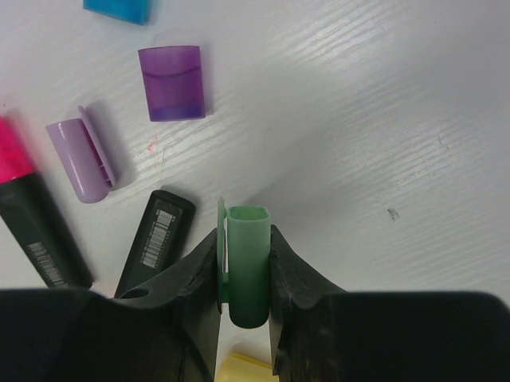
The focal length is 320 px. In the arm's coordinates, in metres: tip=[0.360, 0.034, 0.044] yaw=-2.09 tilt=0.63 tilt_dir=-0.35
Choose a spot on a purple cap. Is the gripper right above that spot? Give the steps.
Purple cap: at (170, 68)
Spot straight below the gripper: (245, 233)
Gap right in the picture ≈ -0.030 m
Gap up in the picture ≈ 0.074 m
Picture right, in the arm's axes = (cos(yaw), sin(yaw)) = (cos(-2.09), sin(-2.09)) = (-0.496, -0.868)
Picture up, in the arm's axes = (-sin(yaw), cos(yaw)) = (0.868, -0.496)
Move = gap right × picture right + gap up × picture up = -0.030 × (-0.496, -0.868) + 0.074 × (0.868, -0.496) = (0.079, -0.011) m
New position = tip + move = (0.360, 0.034) + (0.079, -0.011) = (0.439, 0.023) m
Distance to move = √(0.079² + (-0.011)²) = 0.080 m
Lined up (within 0.02 m)? 0.080 ≥ 0.02, so no
